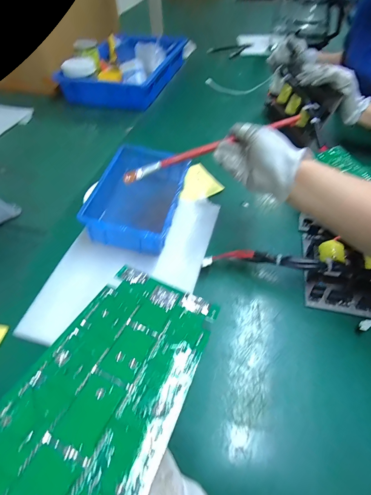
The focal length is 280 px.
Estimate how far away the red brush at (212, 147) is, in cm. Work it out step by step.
Edge pixels: (123, 180), (300, 117)
True size parallel to the image plane ≈ 26.3 cm
Size in pixels = √((300 - 123)² + (180 - 117)²) = 188 px
Depth = focal length × true size / size in pixels = 280 × 26.3 / 188 = 39.2 cm
